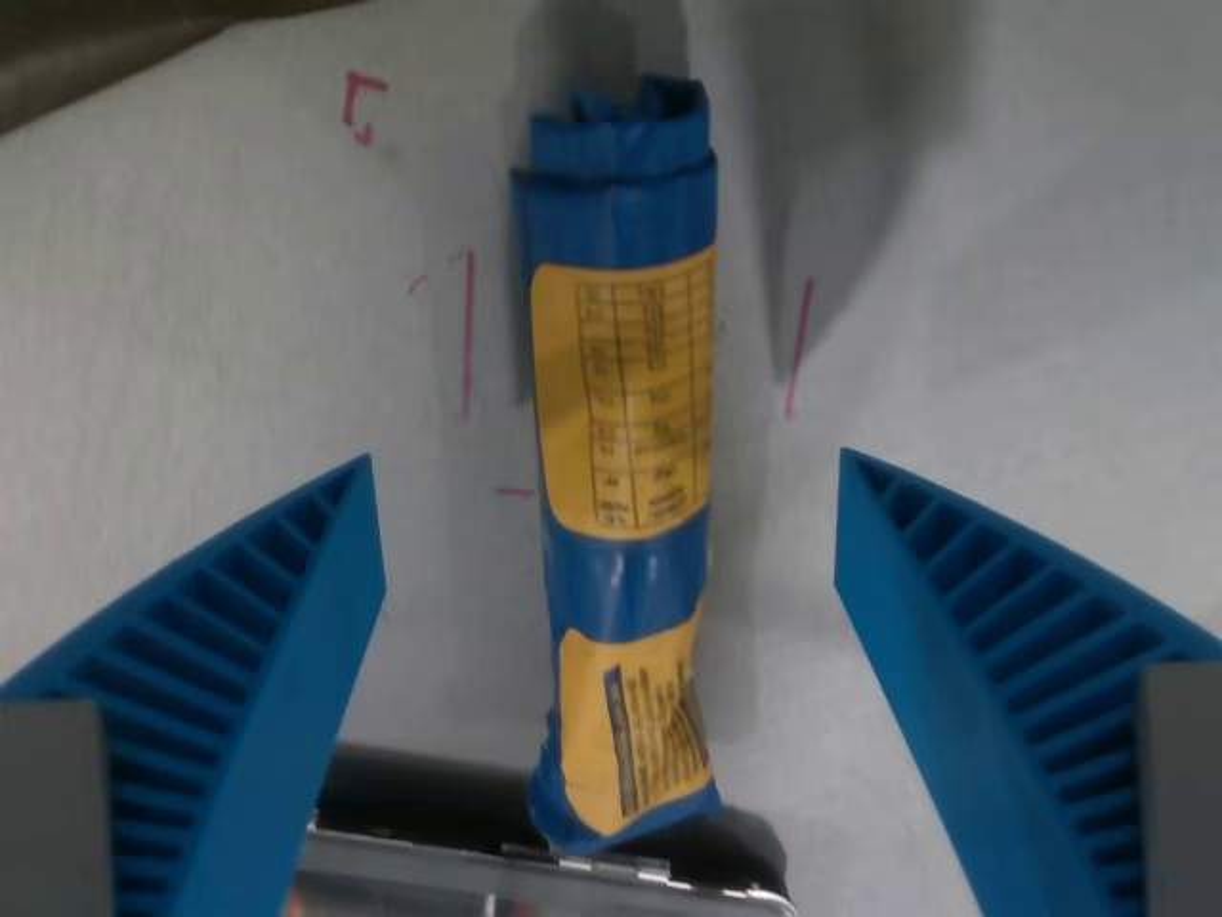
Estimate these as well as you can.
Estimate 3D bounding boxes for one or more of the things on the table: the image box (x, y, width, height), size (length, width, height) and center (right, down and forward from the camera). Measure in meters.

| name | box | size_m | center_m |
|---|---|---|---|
| blue and yellow packet | [514, 76, 206, 778] | [0.148, 0.037, 0.038] | [0.000, 0.007, 0.218] |

